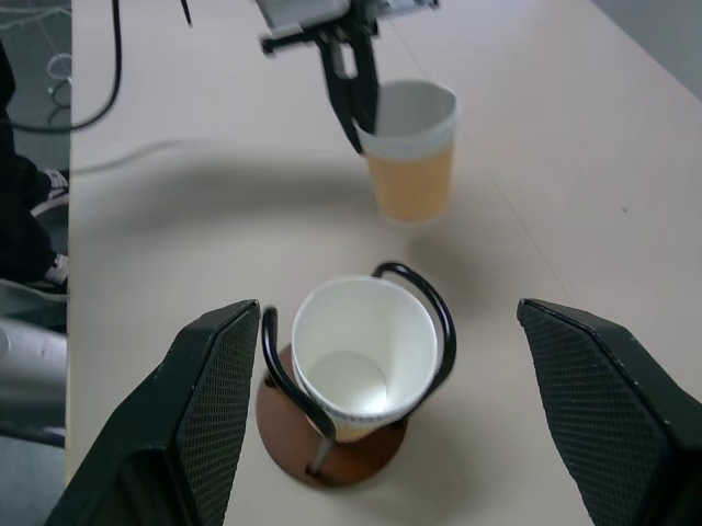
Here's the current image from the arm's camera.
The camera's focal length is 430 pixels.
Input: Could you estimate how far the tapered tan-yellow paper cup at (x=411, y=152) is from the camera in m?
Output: 0.290
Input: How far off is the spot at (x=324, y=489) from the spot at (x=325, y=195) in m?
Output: 0.247
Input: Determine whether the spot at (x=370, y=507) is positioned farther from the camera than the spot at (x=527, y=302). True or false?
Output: True.
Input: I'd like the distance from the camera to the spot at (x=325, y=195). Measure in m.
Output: 0.407
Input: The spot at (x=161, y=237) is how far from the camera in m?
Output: 0.362
